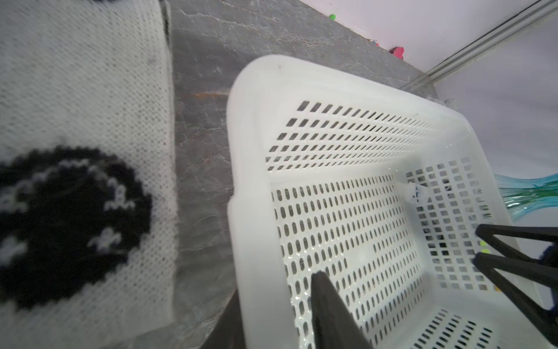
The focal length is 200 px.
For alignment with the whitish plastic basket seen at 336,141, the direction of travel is right.
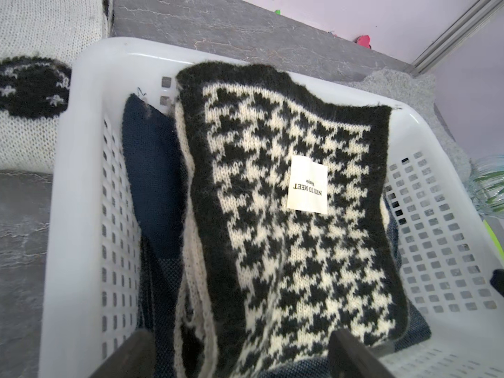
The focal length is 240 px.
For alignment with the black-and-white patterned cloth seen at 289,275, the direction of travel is right.
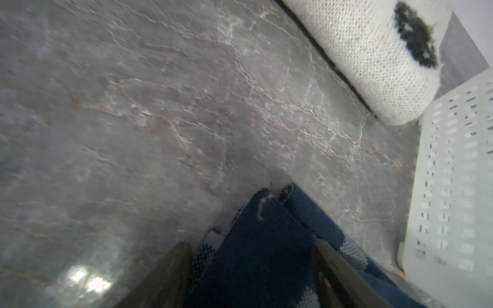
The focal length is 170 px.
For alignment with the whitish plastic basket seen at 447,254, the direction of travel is right.
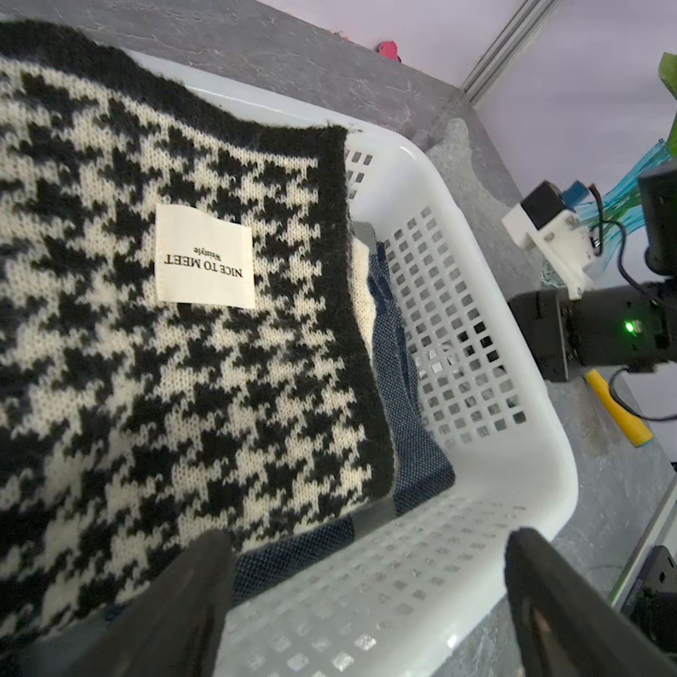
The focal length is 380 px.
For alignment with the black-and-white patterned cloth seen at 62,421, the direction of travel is left.
